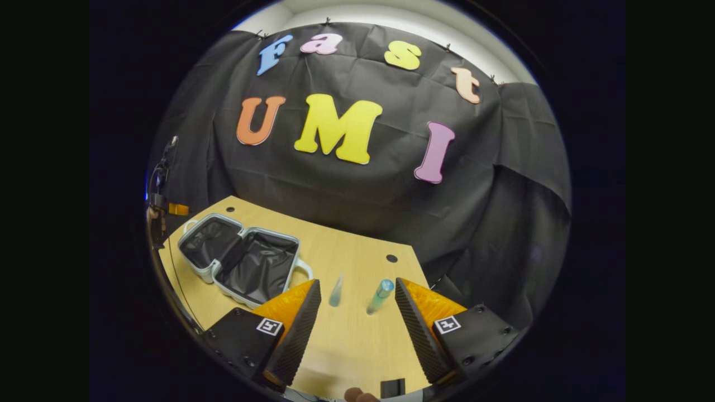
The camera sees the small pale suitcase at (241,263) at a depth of 44 cm.
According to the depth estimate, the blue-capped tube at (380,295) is 38 cm from the camera.
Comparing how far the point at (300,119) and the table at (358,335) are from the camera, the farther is the point at (300,119).
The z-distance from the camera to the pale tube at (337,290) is 41 cm.
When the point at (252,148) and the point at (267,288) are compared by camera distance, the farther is the point at (252,148).
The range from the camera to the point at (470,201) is 84 cm.
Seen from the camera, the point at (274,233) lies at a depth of 56 cm.
